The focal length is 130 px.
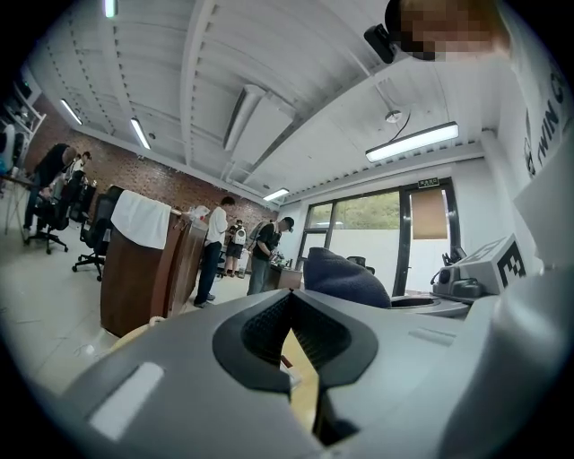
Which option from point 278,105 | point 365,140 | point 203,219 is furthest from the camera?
point 365,140

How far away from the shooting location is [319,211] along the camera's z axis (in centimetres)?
373.4

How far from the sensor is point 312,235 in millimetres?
3668

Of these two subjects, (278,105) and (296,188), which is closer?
(278,105)

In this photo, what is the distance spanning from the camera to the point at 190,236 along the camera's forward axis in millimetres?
930

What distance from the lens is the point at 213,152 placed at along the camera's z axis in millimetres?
2829

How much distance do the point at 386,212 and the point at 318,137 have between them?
1855 mm

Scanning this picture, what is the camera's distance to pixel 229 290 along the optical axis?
235.7 cm

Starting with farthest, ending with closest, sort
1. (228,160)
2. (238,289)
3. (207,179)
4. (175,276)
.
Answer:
1. (207,179)
2. (228,160)
3. (238,289)
4. (175,276)

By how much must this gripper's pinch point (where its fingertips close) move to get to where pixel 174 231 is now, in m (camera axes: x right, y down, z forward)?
(-0.674, -0.015, 0.544)

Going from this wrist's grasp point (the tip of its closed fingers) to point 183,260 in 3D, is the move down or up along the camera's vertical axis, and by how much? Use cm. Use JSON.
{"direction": "down", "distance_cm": 22.0}

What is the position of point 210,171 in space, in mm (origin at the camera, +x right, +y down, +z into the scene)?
(-2356, -1630, 3608)

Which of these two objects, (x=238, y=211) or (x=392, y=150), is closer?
(x=392, y=150)

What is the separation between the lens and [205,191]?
11.781ft

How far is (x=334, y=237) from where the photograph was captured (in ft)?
10.13

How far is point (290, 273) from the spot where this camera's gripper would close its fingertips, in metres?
2.20

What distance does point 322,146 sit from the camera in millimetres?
2132

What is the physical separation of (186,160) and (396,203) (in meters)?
5.15

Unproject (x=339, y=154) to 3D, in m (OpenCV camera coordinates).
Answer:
(0.933, -1.287, 2.204)

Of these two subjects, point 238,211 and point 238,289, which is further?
point 238,211

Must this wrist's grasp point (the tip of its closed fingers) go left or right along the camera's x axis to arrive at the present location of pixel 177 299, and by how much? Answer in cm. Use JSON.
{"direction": "left", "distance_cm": 92.1}

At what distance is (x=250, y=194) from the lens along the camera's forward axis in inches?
170.19

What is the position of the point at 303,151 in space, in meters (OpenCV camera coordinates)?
(0.295, -1.401, 2.377)

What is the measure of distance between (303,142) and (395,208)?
2071 millimetres

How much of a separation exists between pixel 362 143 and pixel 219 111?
241.2cm

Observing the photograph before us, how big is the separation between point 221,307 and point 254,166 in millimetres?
3361

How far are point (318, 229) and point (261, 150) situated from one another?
7.652 feet
